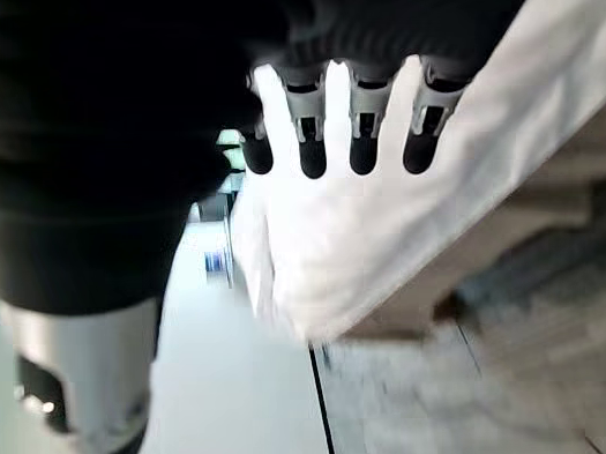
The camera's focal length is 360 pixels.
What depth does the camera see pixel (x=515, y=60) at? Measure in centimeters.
27.1 cm.
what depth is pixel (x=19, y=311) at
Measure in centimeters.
6.6 cm.
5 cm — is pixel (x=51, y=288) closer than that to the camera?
No.
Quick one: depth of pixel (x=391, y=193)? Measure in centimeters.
37.5 cm.
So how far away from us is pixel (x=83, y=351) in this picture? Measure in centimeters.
6.8 cm.
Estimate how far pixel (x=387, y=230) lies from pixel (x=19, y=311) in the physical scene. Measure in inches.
14.6 in.
